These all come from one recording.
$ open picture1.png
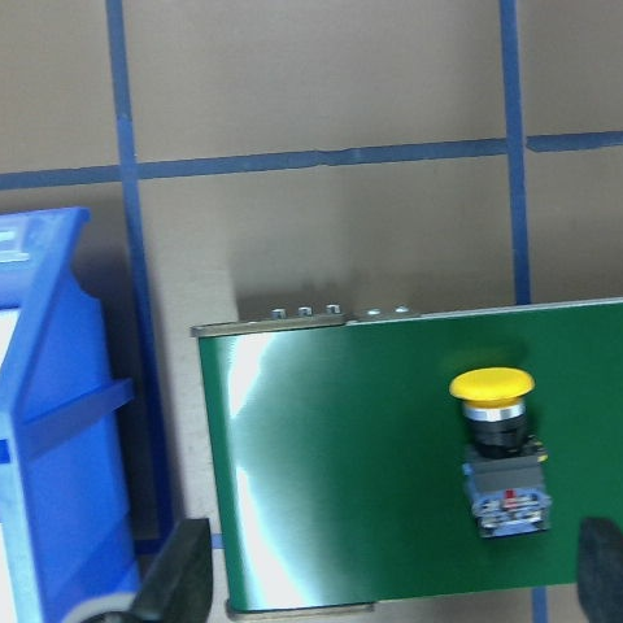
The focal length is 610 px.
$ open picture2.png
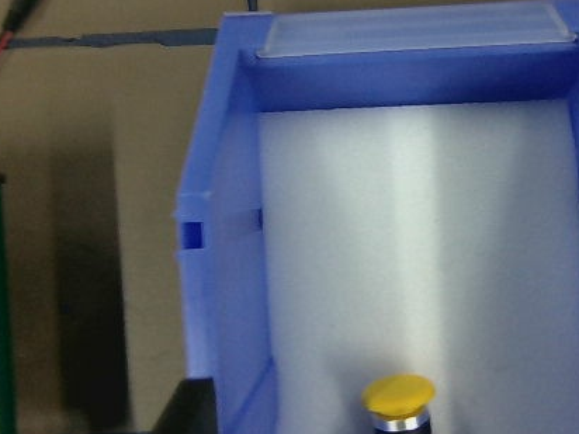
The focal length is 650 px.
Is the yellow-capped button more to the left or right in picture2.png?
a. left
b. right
b. right
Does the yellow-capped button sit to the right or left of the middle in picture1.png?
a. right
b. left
a. right
